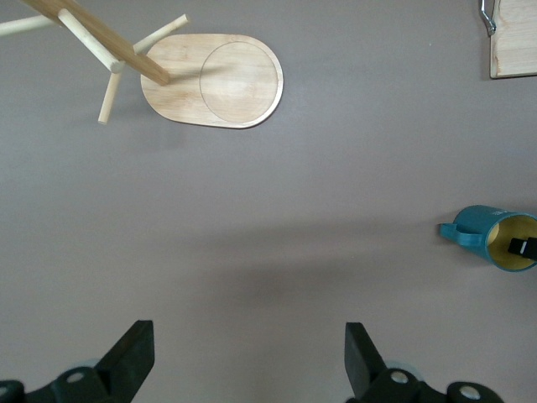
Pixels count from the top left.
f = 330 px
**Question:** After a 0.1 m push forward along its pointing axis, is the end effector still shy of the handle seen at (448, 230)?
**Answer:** yep

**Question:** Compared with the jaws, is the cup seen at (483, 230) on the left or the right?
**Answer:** right

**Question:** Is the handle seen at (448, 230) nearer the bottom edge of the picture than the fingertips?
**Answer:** Nope.

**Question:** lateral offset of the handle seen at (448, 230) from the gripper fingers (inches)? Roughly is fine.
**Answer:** 11 in to the right or so.

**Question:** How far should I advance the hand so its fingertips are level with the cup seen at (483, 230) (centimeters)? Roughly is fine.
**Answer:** 28 cm more.

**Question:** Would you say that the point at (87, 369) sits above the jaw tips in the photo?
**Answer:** Nope.

